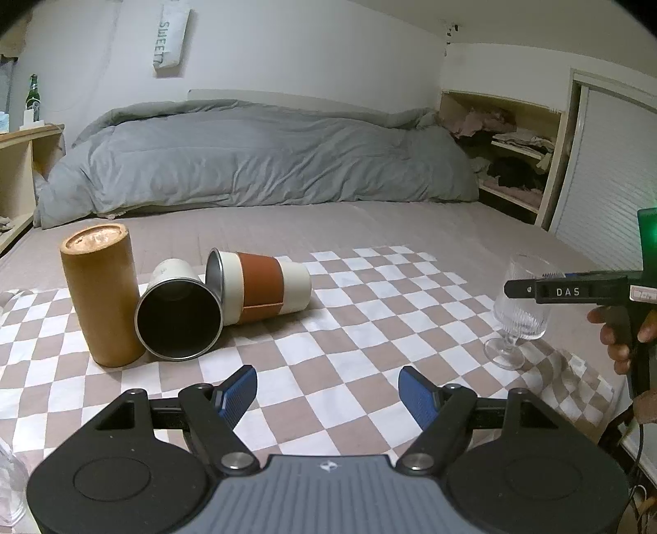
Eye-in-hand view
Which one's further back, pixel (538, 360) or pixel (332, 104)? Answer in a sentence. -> Pixel (332, 104) is further.
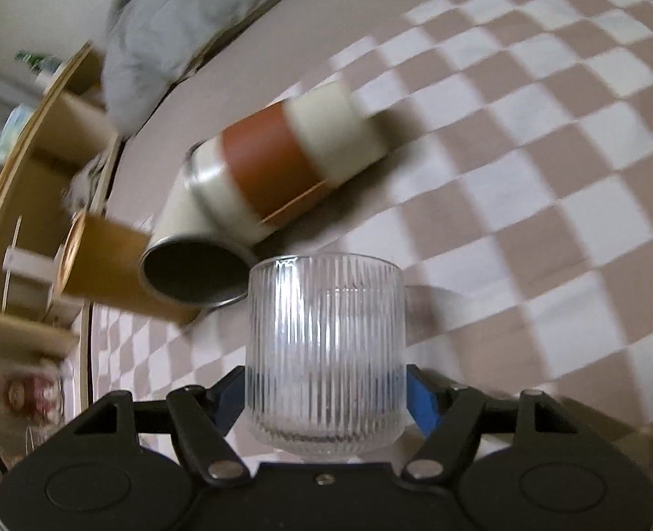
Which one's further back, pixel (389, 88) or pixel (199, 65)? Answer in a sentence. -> Pixel (199, 65) is further.
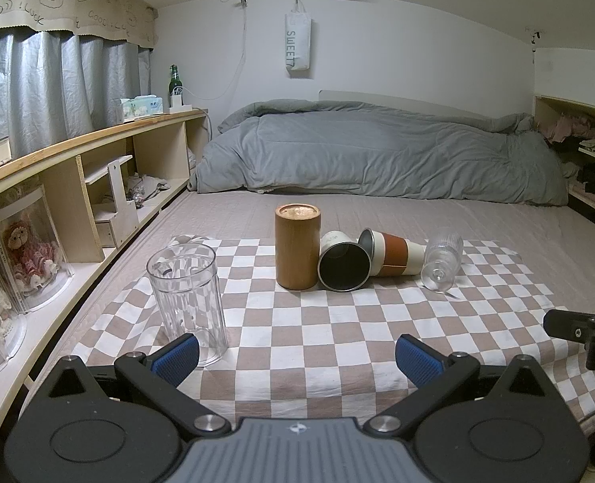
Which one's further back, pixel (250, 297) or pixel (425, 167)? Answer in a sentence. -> Pixel (425, 167) is further.
